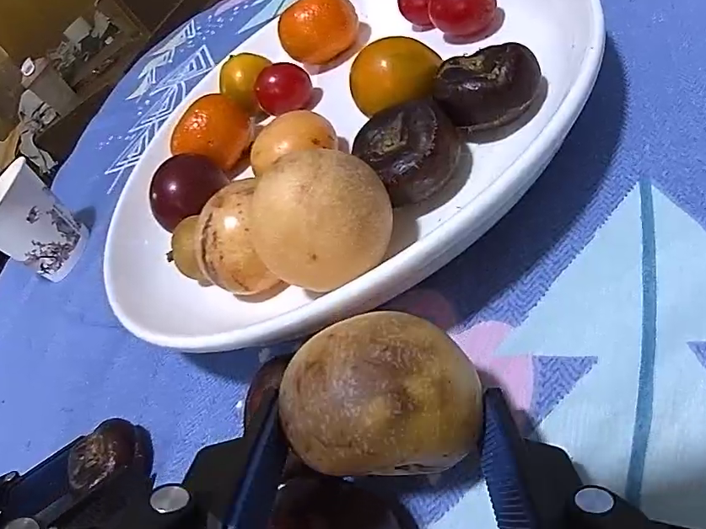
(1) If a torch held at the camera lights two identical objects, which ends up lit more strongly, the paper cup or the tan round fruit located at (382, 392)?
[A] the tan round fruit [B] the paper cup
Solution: [A]
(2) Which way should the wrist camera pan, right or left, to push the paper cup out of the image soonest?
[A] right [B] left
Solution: [A]
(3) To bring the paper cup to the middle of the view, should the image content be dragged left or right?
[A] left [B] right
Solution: [B]
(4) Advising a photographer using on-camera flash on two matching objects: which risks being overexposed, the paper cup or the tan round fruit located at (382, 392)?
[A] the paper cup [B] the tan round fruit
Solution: [B]
